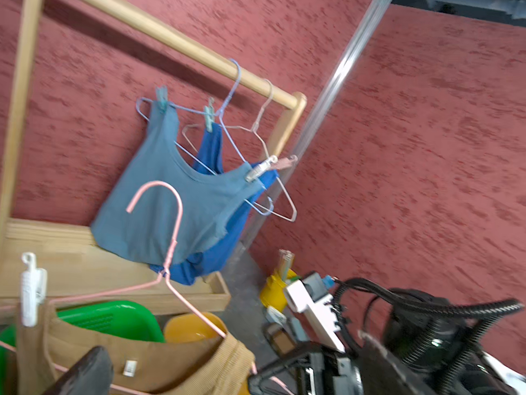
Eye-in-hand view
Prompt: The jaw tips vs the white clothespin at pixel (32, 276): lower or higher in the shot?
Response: Lower.

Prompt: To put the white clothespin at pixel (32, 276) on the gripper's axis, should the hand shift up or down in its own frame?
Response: Down.

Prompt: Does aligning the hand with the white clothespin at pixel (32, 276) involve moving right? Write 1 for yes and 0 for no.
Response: 0

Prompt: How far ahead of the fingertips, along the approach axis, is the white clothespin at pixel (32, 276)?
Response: 0.157 m.

